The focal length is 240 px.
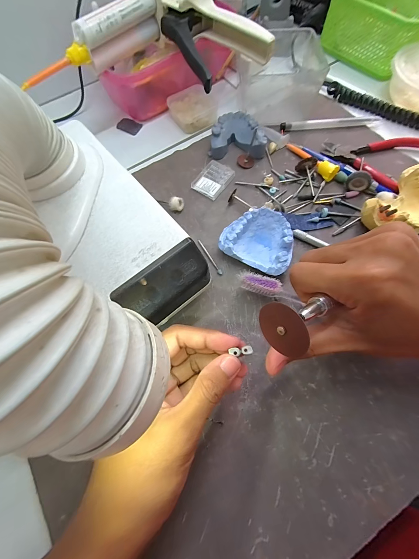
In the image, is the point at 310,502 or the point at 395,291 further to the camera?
the point at 310,502

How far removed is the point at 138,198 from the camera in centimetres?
20.0

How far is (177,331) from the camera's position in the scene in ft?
0.554

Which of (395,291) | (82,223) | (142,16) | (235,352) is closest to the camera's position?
(395,291)

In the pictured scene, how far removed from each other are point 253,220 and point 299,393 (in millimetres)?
162

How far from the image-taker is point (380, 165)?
0.294 metres

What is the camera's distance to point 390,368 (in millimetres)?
211

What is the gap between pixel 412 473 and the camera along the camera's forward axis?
0.602 ft

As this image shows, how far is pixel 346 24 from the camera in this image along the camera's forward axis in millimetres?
341

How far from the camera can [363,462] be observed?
0.187m

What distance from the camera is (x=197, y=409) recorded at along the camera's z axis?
14.5 centimetres

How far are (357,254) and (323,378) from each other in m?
0.118

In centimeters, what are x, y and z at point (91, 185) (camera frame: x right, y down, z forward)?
(-9.9, -7.8, 20.4)

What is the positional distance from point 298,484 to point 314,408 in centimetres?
5.4

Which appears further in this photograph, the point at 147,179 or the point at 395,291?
the point at 147,179

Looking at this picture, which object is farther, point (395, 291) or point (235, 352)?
point (235, 352)

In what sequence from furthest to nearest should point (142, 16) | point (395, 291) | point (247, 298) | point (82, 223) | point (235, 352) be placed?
1. point (142, 16)
2. point (247, 298)
3. point (82, 223)
4. point (235, 352)
5. point (395, 291)

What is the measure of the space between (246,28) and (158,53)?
107 mm

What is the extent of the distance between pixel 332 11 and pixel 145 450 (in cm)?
55.6

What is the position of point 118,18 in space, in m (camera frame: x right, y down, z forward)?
(-0.092, -0.264, 0.247)

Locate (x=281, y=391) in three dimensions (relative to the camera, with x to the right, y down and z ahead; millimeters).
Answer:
(61, 95, 206)

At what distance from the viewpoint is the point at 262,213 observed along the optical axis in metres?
0.240

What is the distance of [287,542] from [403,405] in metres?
0.135
